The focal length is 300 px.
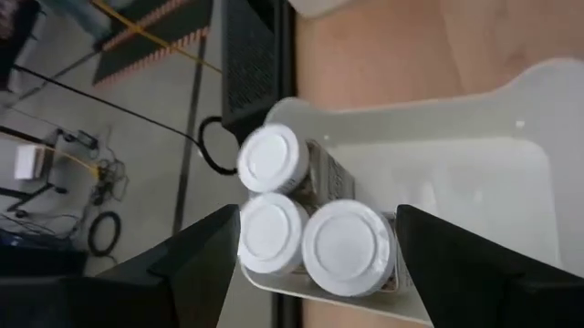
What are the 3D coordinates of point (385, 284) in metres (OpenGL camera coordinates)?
(0.044, -0.058, -0.143)

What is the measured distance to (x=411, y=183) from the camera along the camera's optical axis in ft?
0.782

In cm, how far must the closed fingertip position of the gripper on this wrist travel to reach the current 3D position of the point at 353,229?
3.4

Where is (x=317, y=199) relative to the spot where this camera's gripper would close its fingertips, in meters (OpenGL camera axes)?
(0.004, 0.000, -0.070)

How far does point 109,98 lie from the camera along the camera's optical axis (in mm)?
2469

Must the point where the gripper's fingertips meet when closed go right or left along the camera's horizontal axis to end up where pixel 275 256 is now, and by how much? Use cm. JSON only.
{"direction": "left", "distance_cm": 2.0}

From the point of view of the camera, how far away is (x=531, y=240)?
0.190m

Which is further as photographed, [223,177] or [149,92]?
[149,92]

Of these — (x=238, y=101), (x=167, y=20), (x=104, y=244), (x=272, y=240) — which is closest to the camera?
(x=272, y=240)

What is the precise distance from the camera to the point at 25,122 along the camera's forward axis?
3.184m

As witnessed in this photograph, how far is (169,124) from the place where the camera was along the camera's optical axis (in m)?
1.917

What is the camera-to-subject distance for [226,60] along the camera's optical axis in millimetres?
876

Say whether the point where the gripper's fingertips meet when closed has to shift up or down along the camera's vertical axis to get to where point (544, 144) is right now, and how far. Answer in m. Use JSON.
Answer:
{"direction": "up", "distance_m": 0.035}

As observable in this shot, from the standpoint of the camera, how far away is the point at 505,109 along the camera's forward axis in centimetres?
22.3

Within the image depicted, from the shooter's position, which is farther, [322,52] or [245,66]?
[245,66]

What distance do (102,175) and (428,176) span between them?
2.392 meters

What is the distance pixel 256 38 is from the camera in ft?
2.770

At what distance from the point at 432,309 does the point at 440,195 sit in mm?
156

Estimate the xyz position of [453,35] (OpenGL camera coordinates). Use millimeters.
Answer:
(144, 119, -265)

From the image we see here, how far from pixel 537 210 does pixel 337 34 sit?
25.4 centimetres

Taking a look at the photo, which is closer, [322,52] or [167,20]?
[322,52]

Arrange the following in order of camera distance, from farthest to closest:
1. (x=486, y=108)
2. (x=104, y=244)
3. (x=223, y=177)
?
(x=104, y=244)
(x=223, y=177)
(x=486, y=108)

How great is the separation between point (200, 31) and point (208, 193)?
1.283 metres

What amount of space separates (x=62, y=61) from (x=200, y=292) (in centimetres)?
443.4

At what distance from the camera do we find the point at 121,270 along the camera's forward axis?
0.060 metres

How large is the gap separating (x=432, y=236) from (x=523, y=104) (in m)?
0.198

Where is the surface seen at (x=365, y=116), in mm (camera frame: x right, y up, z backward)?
(64, 46, -268)
